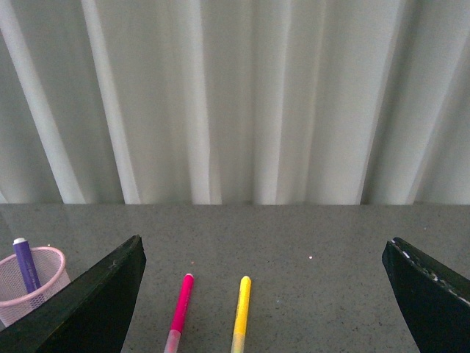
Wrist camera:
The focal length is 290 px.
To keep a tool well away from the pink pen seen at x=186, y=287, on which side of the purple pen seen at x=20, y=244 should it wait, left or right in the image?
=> left
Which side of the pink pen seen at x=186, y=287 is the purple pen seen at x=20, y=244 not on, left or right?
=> right
